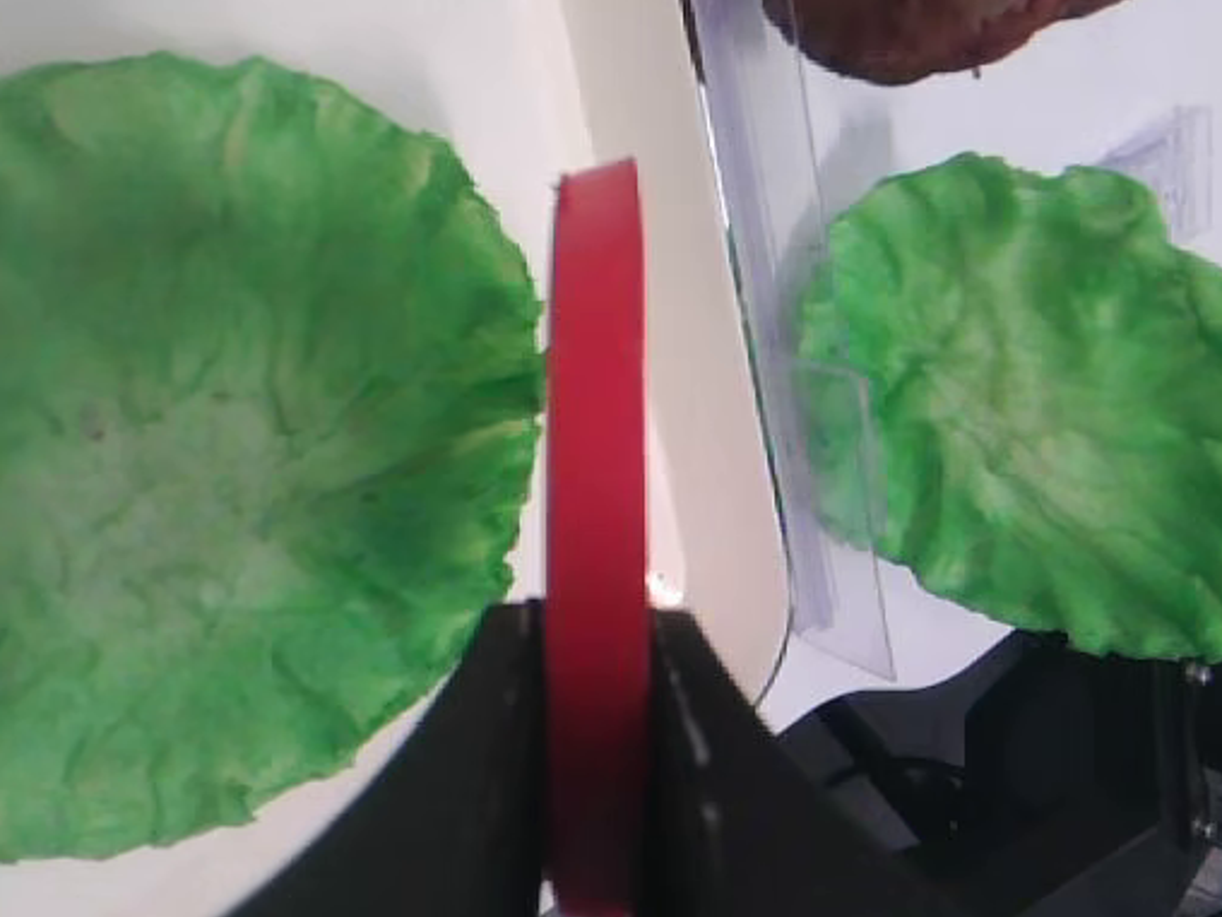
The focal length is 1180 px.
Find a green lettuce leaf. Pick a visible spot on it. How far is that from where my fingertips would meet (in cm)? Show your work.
Where the fingertips would meet: at (592, 654), depth ≈ 12.1 cm
Green lettuce leaf: at (176, 364), depth ≈ 17.1 cm
Ahead = object depth − fingertip depth = 17.1 − 12.1 = 5.0 cm
Right of the fingertips ≈ -6.0 cm
Down from the fingertips ≈ -3.1 cm
Straight-line distance = √(ahead² + right² + down²) = √(5.0² + (-6.0)² + (-3.1)²) = 8.4 cm
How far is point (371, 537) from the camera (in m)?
0.20
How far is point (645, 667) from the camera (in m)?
0.10
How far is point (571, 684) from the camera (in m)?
0.10
